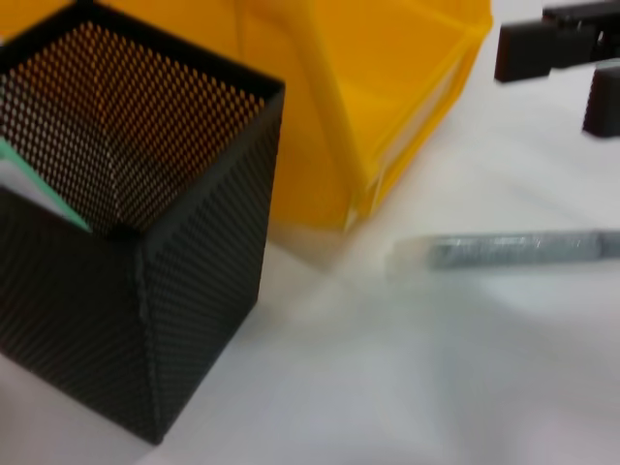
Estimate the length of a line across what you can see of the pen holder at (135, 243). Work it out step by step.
Physical span ~ 12.8 cm
Edges: (97, 411), (148, 26)
Span in pixels = sqrt((148 - 97)**2 + (411 - 26)**2) = 388 px
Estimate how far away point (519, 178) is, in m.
0.317
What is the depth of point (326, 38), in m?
0.329
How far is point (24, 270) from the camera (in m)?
0.151
